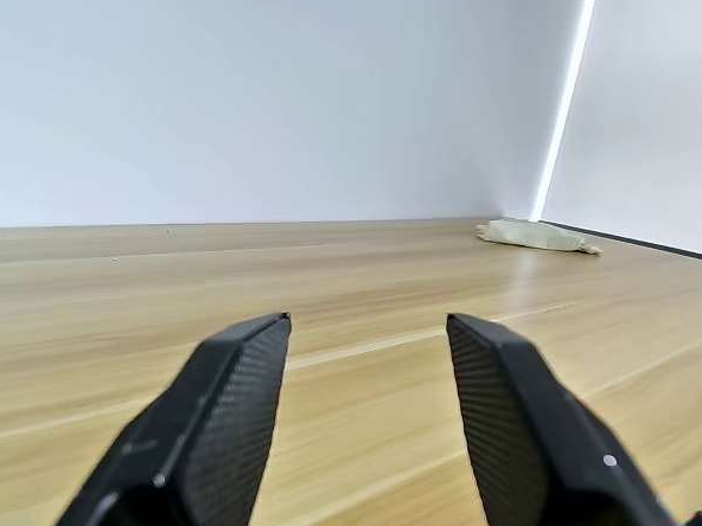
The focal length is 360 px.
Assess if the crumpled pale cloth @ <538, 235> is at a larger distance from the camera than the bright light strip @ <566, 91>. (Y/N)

N.

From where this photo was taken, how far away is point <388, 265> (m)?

0.497 m.

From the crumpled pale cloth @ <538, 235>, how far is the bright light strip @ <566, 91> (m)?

0.440 m.

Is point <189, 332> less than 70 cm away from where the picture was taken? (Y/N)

Y.

